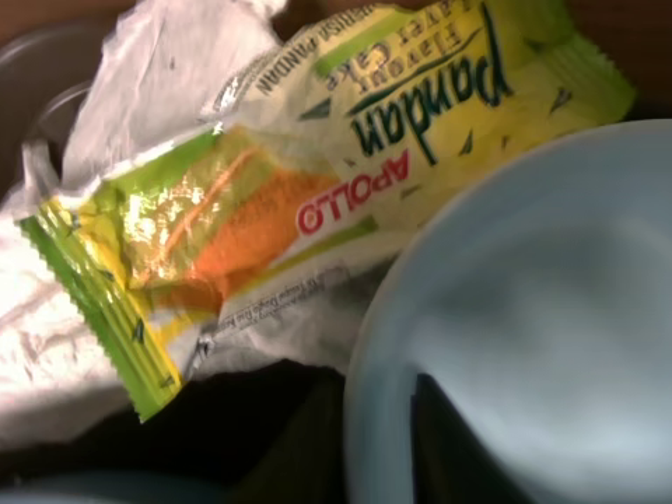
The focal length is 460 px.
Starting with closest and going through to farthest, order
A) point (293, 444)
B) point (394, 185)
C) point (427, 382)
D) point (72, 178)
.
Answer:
point (293, 444)
point (427, 382)
point (394, 185)
point (72, 178)

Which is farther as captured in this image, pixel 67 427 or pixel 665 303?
pixel 67 427

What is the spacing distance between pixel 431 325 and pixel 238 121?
6.3 cm

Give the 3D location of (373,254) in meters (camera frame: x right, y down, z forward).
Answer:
(0.009, 0.001, 0.113)

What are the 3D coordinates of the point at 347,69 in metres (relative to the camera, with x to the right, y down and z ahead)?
(0.003, -0.042, 0.104)

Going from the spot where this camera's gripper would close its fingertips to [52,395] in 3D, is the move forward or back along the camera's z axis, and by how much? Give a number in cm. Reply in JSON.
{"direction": "forward", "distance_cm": 2.3}

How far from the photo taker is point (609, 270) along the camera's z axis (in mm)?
95

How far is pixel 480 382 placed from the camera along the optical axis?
0.099 metres

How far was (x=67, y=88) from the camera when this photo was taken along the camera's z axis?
0.146 m

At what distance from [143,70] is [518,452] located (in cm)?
13.3

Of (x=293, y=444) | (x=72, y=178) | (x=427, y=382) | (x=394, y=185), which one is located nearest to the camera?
(x=293, y=444)

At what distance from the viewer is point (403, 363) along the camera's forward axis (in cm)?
9.1

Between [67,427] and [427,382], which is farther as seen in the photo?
[67,427]

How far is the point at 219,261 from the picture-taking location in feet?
0.362

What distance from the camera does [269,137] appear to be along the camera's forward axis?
4.15 inches

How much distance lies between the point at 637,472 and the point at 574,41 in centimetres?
10.0

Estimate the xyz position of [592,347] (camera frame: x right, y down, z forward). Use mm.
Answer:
(58, 22, 98)

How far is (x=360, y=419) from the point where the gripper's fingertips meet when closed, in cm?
1.2

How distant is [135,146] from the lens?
12.5 cm

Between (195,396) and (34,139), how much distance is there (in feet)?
0.317

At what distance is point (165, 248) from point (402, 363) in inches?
2.37

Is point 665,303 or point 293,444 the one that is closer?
point 293,444

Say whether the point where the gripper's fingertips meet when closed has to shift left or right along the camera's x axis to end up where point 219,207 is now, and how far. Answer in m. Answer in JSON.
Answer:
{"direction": "left", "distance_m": 0.034}

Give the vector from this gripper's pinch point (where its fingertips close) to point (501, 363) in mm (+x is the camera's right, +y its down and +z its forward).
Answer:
(31, -9, 5)

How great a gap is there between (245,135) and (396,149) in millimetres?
35

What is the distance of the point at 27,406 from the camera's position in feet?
0.391

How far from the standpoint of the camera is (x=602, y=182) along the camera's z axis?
0.285ft
